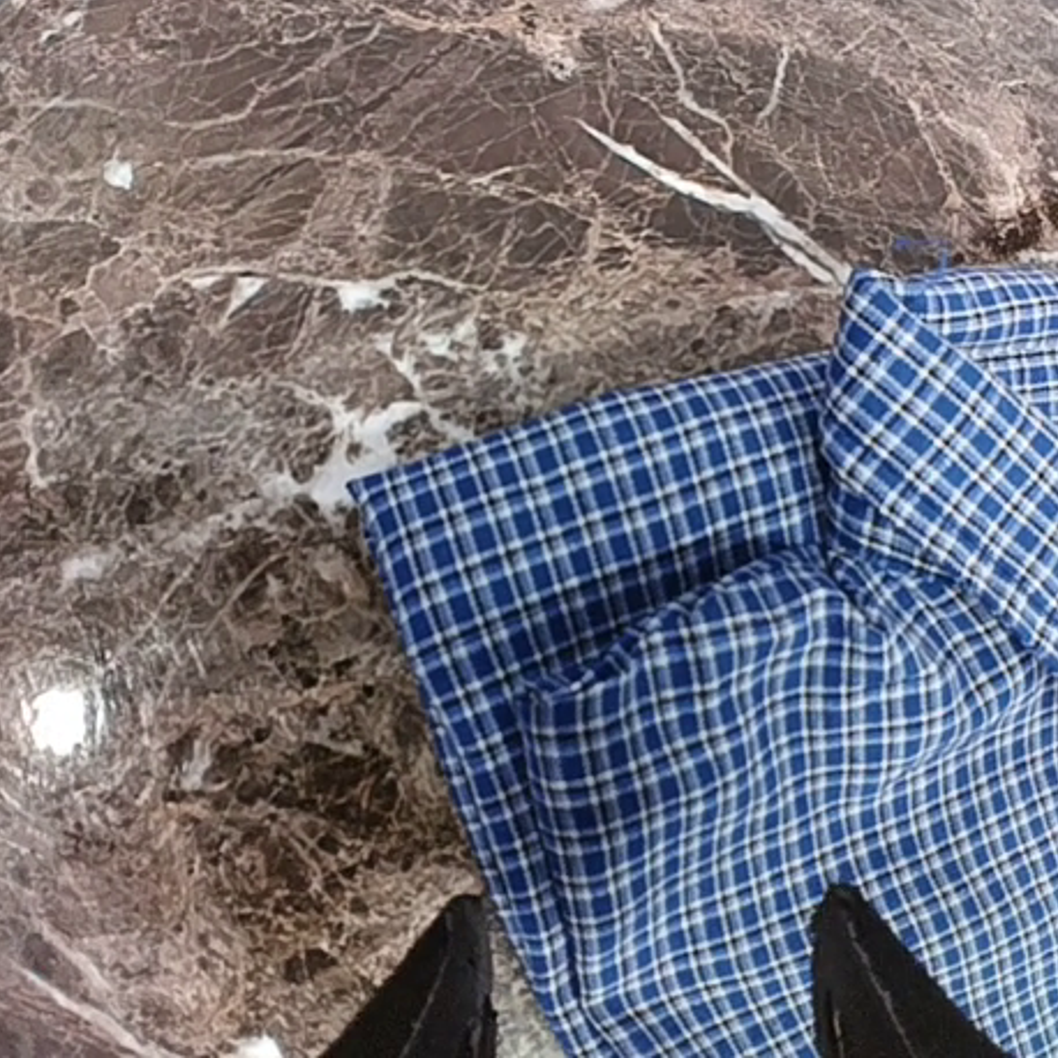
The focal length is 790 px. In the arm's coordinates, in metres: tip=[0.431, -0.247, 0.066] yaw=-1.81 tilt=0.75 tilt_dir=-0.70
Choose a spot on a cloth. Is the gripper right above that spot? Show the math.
Cloth: at (865, 617)
Going straight down, the gripper lands at: (592, 885)
Error right in the image ≈ 0.043 m
Error up in the image ≈ 0.042 m
Image right, in the arm's axes = (cos(yaw), sin(yaw)) = (cos(-1.81), sin(-1.81)) = (-0.237, -0.972)
Image up, in the arm's axes = (-sin(yaw), cos(yaw)) = (0.972, -0.237)
Move = error right × image right + error up × image up = 0.043 × (-0.237, -0.972) + 0.042 × (0.972, -0.237) = (0.031, -0.052) m
Target = tip + move = (0.431, -0.247) + (0.031, -0.052) = (0.462, -0.299) m
Distance to move = √(0.031² + (-0.052)²) = 0.061 m
Lined up (within 0.02 m)? 0.061 ≥ 0.02, so no
